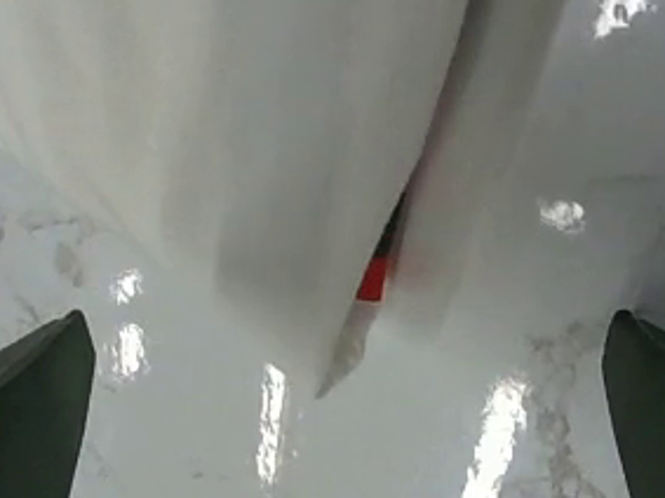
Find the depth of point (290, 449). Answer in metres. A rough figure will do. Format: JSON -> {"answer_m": 0.22}
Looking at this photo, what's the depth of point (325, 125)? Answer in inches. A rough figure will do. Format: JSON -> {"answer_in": 6}
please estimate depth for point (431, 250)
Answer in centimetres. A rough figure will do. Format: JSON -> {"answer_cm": 17}
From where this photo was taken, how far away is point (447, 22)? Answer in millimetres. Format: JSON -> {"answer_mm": 140}
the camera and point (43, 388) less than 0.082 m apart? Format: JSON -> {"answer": false}
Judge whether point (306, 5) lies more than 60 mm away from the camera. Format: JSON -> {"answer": true}
